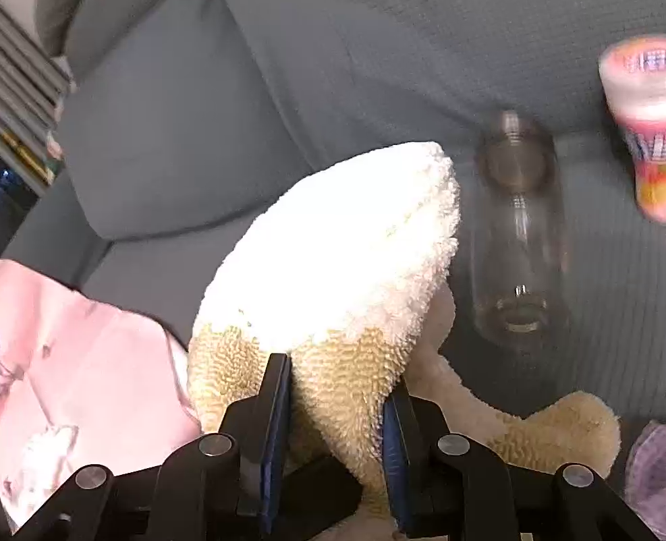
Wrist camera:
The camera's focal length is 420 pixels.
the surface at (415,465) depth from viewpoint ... 0.08 m
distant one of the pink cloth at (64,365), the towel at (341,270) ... the pink cloth
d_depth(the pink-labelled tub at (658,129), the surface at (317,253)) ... 0.04 m
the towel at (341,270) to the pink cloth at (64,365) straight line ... 0.72 m
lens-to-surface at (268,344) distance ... 0.12 m
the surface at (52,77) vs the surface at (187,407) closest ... the surface at (187,407)
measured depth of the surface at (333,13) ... 0.32 m
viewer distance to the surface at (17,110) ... 1.01 m
